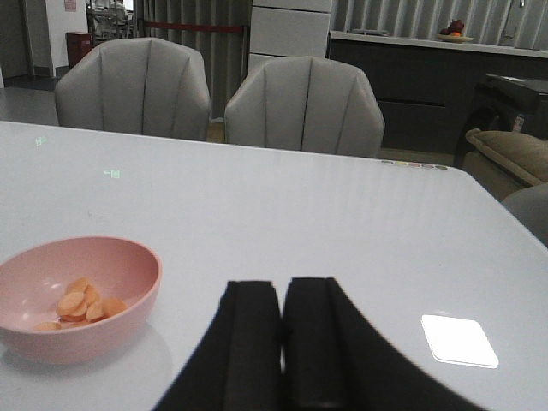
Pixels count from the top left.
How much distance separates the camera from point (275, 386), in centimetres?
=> ~8.1 cm.
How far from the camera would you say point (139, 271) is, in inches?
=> ~15.4 in.
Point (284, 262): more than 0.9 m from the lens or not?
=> No.
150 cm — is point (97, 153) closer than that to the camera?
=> Yes.
